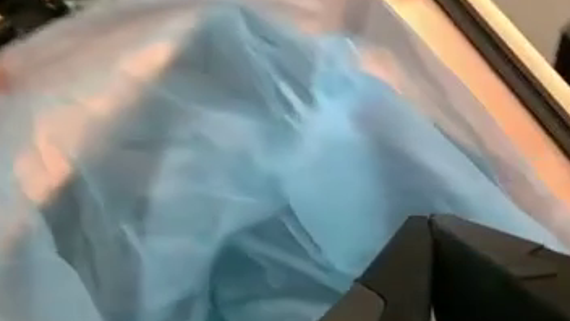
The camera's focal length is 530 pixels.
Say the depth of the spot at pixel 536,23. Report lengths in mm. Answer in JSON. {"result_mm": 1212}
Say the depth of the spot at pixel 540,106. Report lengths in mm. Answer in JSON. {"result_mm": 424}
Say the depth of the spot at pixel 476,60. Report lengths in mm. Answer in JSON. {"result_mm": 466}
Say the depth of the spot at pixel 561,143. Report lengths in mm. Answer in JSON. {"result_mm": 410}
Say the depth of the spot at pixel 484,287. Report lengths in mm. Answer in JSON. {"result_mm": 70}
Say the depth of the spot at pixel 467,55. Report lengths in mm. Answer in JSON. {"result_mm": 471}
